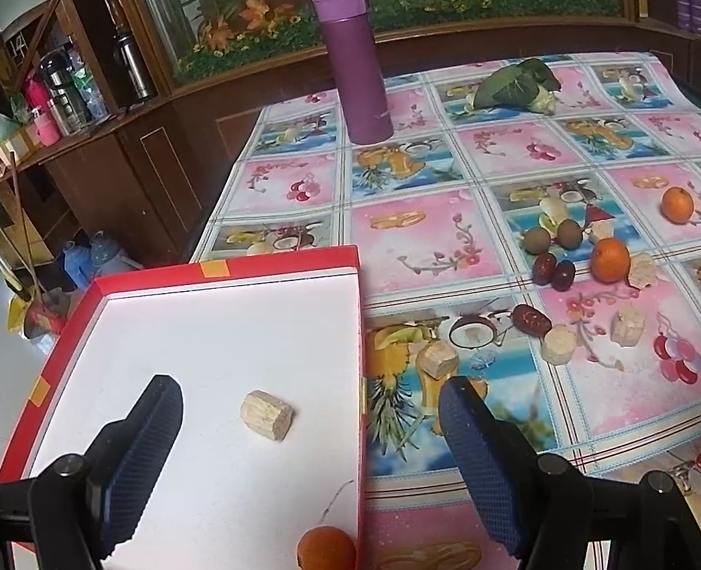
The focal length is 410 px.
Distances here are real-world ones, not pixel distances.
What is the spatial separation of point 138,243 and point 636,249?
1.76 m

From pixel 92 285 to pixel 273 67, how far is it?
117.1cm

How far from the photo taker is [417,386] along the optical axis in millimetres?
263

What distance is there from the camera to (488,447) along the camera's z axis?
83 mm

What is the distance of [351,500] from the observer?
0.693 feet

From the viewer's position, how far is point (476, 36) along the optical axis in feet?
3.81

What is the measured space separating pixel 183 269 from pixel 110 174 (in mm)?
1342

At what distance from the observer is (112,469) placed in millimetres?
67

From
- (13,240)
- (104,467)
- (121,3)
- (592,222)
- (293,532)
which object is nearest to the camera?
(104,467)

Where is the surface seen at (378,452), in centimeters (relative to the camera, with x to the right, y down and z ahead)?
(1.8, 10.0, 23.4)

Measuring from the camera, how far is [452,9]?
3.826ft

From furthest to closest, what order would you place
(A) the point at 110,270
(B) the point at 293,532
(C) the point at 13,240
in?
(C) the point at 13,240, (A) the point at 110,270, (B) the point at 293,532

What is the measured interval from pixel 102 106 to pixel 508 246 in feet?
5.44

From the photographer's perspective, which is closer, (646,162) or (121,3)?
(646,162)

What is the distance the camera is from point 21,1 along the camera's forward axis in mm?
2881

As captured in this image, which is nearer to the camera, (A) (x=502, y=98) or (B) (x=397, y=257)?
(B) (x=397, y=257)

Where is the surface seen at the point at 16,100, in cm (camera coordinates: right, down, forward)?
(-161.4, -90.0, 137.7)

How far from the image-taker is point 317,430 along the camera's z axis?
0.808 feet

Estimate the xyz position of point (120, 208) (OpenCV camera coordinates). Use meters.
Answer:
(-0.935, -0.311, 1.481)

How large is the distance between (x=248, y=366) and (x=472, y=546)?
7.65 inches

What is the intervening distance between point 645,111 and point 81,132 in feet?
5.93

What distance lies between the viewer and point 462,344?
0.28 m

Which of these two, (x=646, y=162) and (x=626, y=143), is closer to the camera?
(x=646, y=162)
